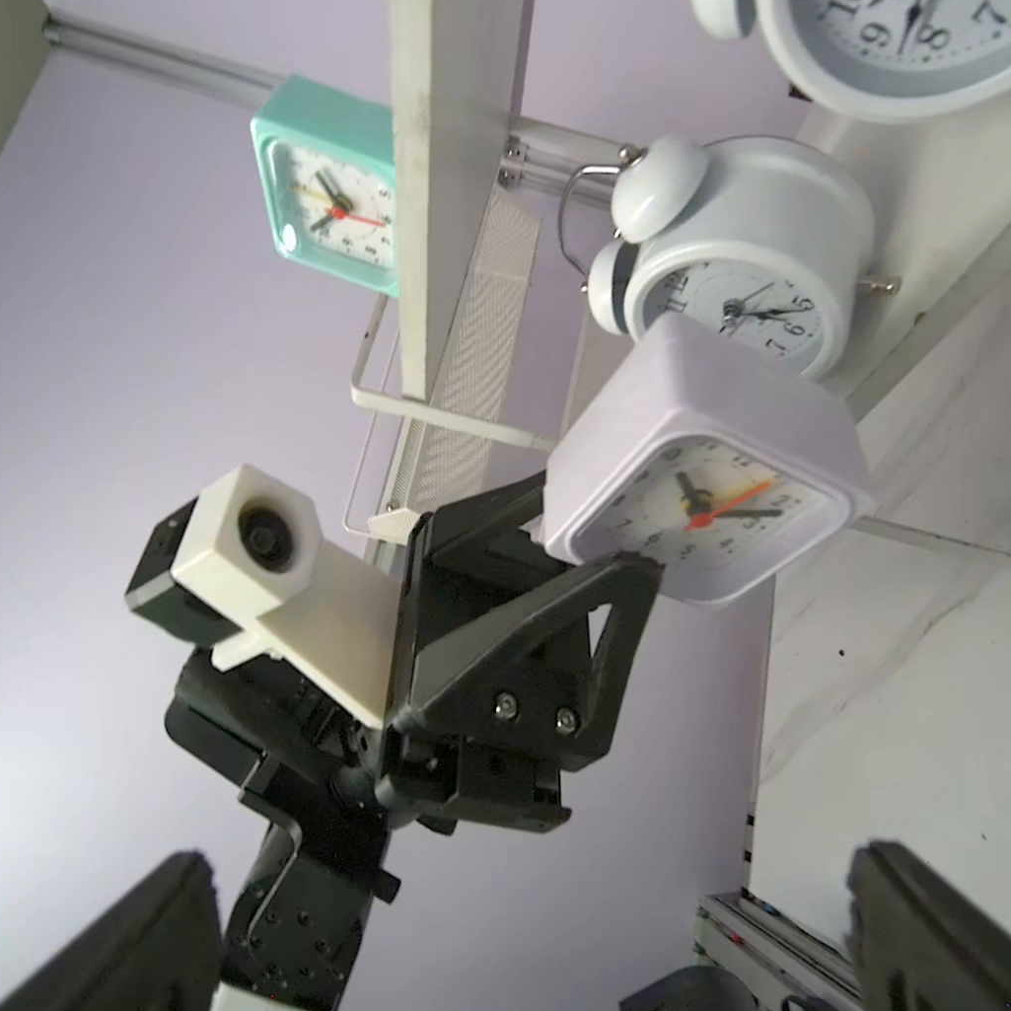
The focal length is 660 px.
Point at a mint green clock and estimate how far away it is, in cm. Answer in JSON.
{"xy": [324, 133], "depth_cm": 23.5}
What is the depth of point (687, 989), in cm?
35.0
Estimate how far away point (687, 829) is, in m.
0.67
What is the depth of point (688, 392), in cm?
14.0
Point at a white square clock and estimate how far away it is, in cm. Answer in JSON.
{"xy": [706, 470], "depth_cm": 15.3}
